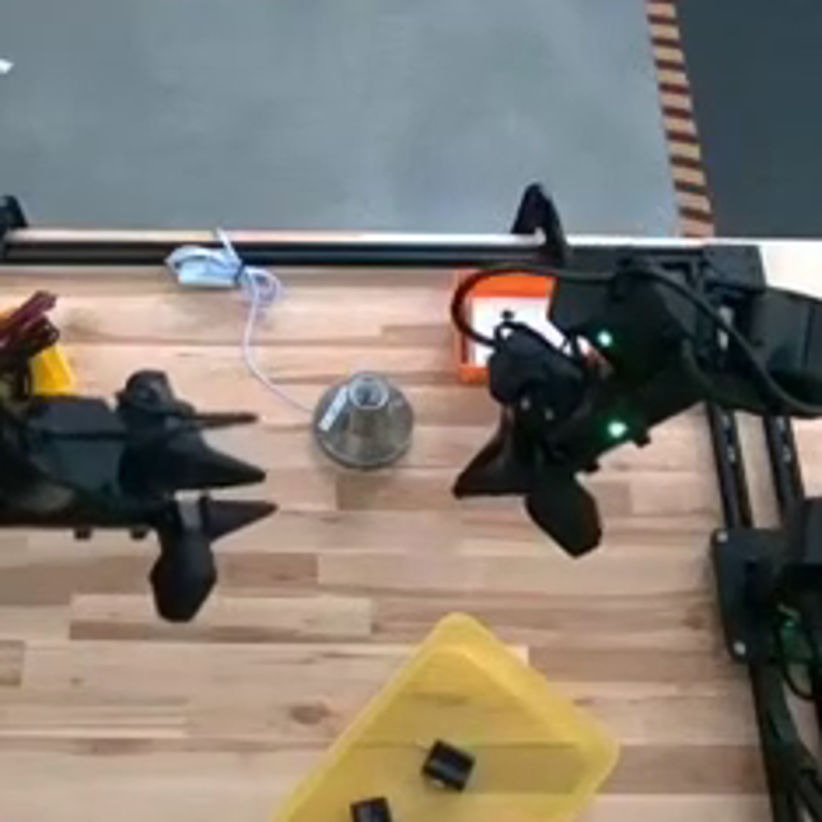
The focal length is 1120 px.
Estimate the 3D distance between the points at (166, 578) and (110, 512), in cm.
5.9
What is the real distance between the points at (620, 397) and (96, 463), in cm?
35.2
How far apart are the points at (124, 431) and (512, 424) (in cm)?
28.0
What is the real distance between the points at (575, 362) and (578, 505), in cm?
11.1
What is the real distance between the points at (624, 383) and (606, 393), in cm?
1.7
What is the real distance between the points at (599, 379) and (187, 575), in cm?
30.9
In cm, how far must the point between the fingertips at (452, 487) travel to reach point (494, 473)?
4.2
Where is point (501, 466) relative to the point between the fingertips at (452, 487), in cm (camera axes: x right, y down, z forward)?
2.8, -1.7, -4.5
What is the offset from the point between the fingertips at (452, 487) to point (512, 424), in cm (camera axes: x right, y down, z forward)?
3.8, -4.8, -3.4
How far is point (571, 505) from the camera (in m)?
0.726
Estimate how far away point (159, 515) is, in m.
0.779
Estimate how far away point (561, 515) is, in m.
0.727
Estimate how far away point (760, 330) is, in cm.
69.1
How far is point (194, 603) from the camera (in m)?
0.754
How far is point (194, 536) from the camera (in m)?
0.748
